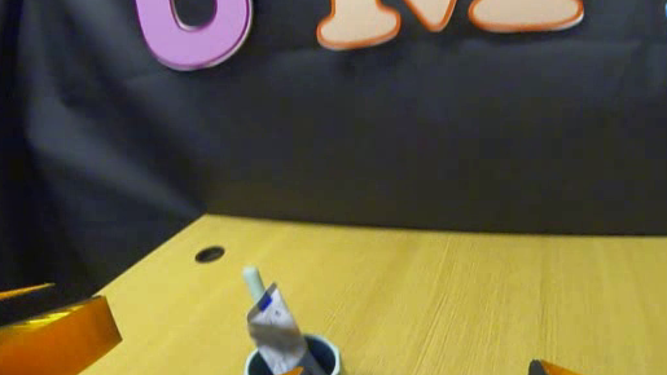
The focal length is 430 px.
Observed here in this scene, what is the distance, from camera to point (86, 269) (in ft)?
2.955

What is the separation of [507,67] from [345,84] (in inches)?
8.53

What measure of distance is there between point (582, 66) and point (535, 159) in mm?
155

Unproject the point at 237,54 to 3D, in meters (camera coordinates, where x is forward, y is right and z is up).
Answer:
(0.605, -0.155, 0.230)

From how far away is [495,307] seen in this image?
46.2 centimetres

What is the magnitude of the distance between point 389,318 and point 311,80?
37.7 centimetres

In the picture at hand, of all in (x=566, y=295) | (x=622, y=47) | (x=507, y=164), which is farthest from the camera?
(x=507, y=164)

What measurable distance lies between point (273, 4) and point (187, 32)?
0.182 metres

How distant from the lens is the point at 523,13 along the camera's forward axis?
1.365 ft

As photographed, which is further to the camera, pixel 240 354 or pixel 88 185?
pixel 88 185

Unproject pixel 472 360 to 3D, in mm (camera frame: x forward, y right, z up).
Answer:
(391, 141, -211)

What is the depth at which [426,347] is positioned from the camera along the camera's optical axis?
428mm

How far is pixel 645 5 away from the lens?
1.124 ft

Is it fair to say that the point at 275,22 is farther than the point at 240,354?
Yes

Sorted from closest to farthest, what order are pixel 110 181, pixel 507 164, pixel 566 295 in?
pixel 566 295 → pixel 507 164 → pixel 110 181

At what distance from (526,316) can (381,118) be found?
0.347 m

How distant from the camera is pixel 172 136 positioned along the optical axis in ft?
2.488

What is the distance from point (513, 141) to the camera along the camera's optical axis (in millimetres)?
496

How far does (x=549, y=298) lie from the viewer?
44.9cm

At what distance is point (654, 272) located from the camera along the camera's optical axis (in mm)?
428

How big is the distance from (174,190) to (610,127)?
0.783m

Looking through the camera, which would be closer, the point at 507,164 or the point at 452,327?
the point at 452,327

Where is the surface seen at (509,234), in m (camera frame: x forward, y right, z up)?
(0.586, 0.265, -0.082)
